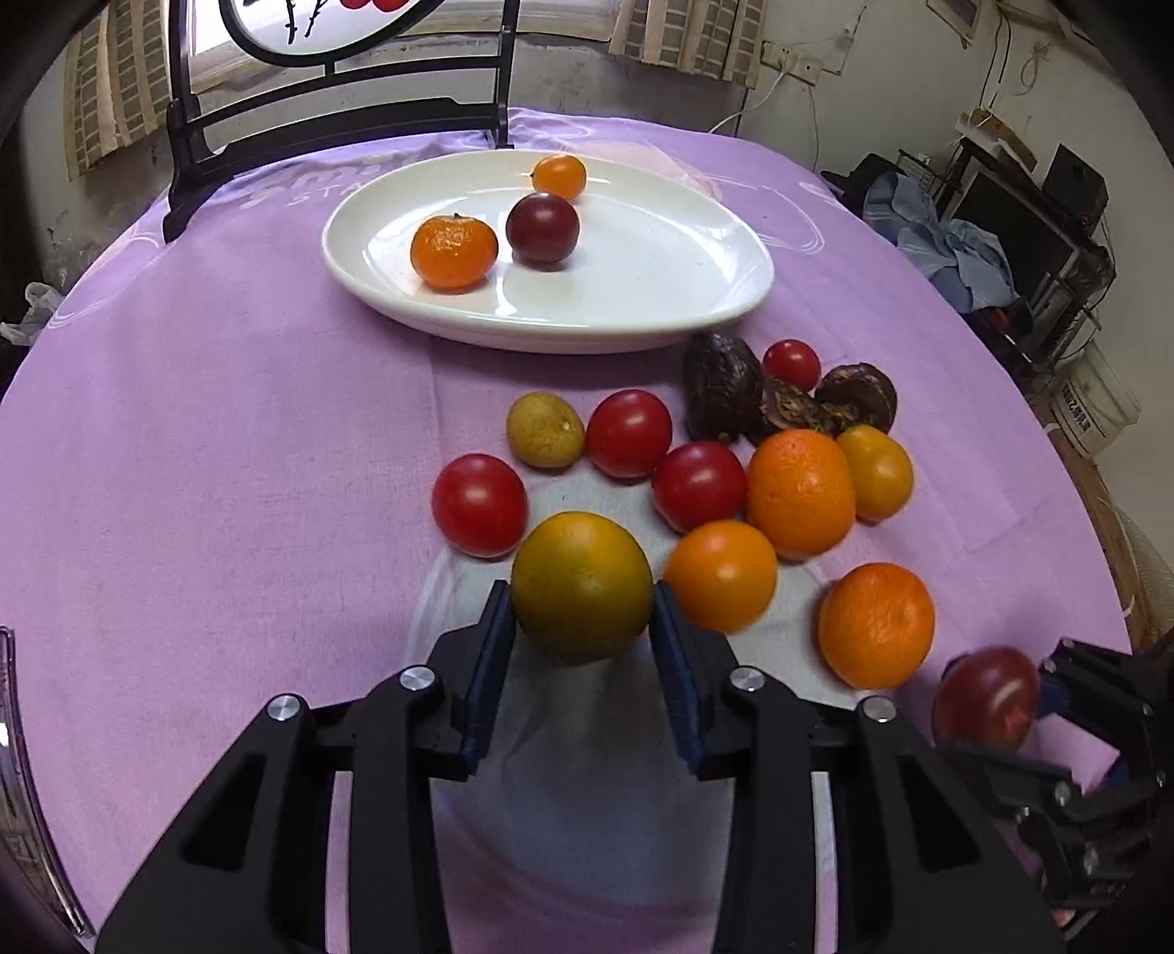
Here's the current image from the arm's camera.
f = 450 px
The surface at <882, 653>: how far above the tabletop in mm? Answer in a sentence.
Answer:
Measured up from the tabletop, the surface at <882, 653> is at 25mm.
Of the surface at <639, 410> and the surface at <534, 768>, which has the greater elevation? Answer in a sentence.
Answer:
Of the surface at <639, 410> and the surface at <534, 768>, the surface at <639, 410> is higher.
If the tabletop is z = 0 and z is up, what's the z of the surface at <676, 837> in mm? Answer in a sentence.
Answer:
Relative to the tabletop, the height of the surface at <676, 837> is 0mm.
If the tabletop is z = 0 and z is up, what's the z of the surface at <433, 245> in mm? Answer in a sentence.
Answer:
Measured up from the tabletop, the surface at <433, 245> is at 31mm.
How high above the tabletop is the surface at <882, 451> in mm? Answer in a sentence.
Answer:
Relative to the tabletop, the height of the surface at <882, 451> is 28mm.
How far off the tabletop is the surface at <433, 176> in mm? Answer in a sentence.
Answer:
Relative to the tabletop, the height of the surface at <433, 176> is 20mm.
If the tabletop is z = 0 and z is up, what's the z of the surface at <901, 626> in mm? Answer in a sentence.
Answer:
The surface at <901, 626> is 30mm above the tabletop.
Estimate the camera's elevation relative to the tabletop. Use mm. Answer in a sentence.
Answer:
The lens's height over the tabletop is 135mm.
